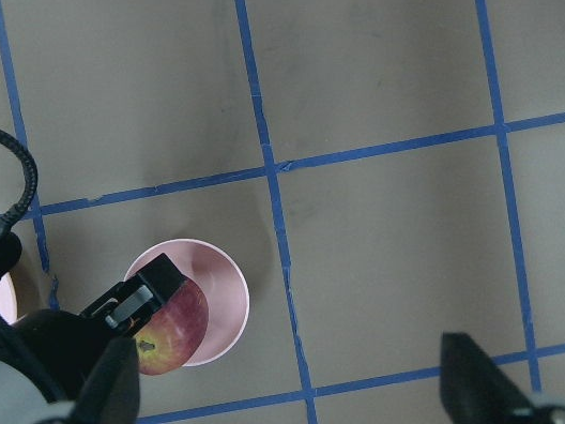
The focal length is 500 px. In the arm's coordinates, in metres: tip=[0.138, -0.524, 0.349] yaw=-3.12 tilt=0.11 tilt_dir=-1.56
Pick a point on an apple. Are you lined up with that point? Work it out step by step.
Apple: at (169, 338)
Going straight down, the gripper lands at: (264, 228)
Error right in the picture ~ -0.081 m
Error up in the picture ~ -0.075 m
Picture right, in the arm's axes = (cos(yaw), sin(yaw)) = (cos(-3.12), sin(-3.12)) = (-1.000, -0.022)
Picture up, in the arm's axes = (-sin(yaw), cos(yaw)) = (0.022, -1.000)
Move = error right * picture right + error up * picture up = -0.081 * (-1.000, -0.022) + (-0.075) * (0.022, -1.000) = (0.079, 0.077) m
Goal = tip + move = (0.138, -0.524) + (0.079, 0.077) = (0.217, -0.447) m
Length of the move = sqrt(0.079**2 + 0.077**2) = 0.110 m
Lined up (within 0.02 m)? 0.110 >= 0.02, so no
